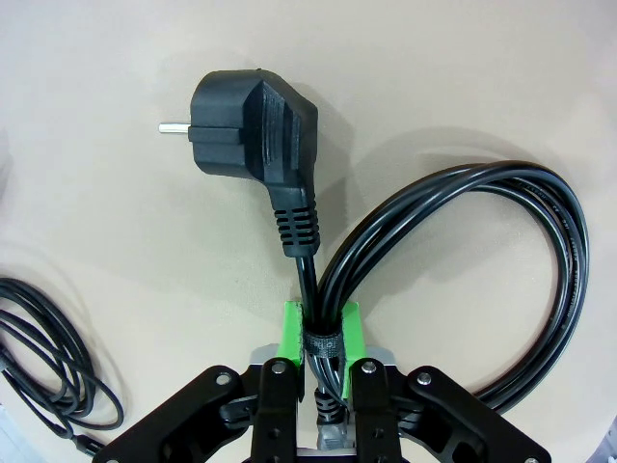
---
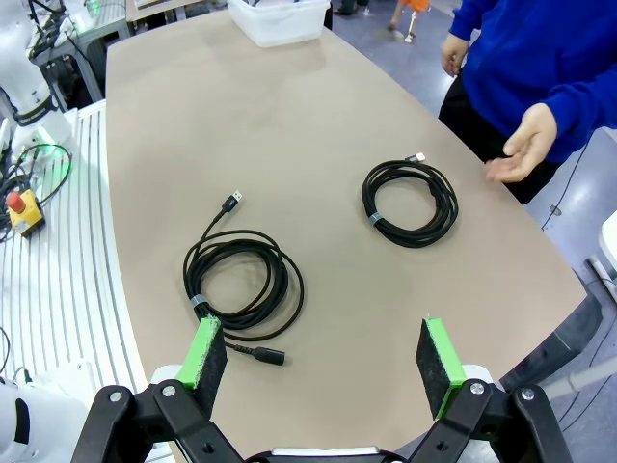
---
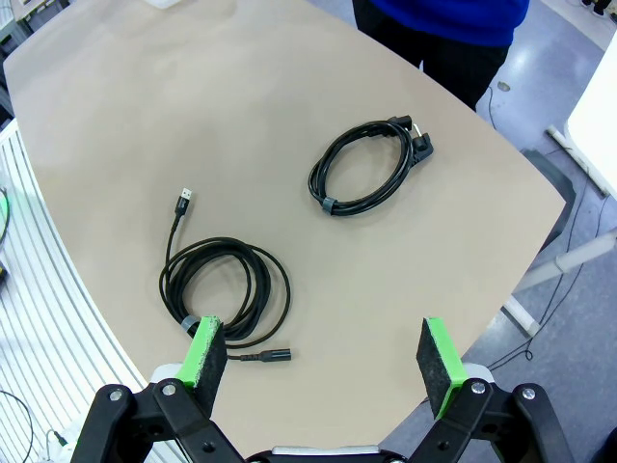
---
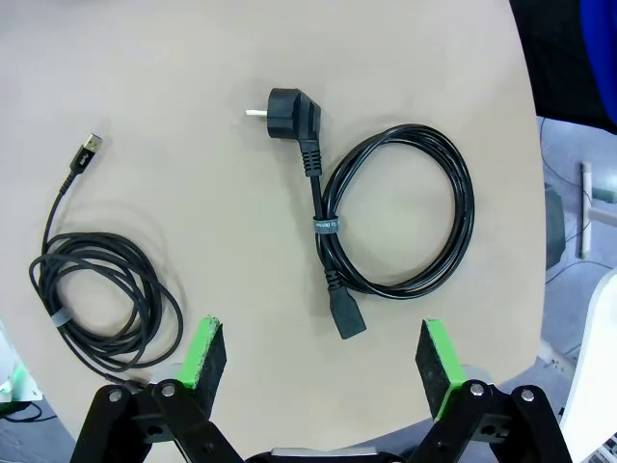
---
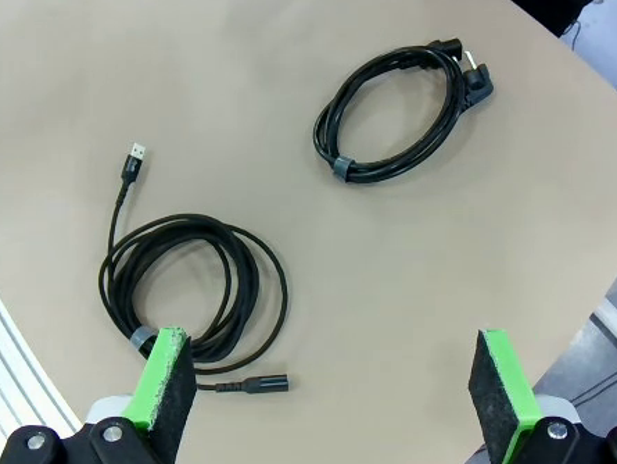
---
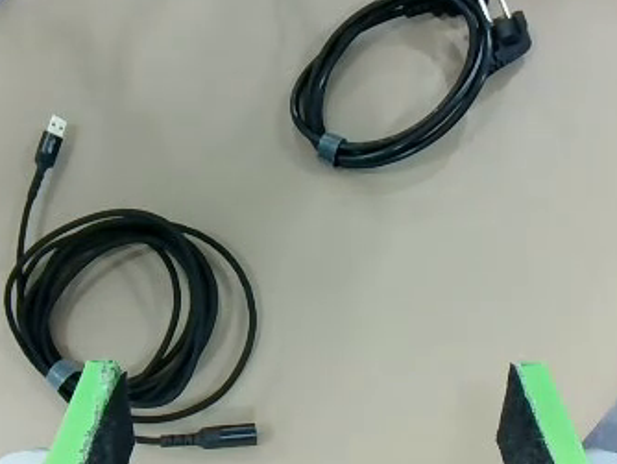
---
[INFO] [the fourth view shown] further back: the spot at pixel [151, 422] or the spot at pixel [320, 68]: spot at pixel [320, 68]
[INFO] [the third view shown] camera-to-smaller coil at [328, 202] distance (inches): 16.2
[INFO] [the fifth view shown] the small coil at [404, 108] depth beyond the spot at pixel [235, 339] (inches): 2.6
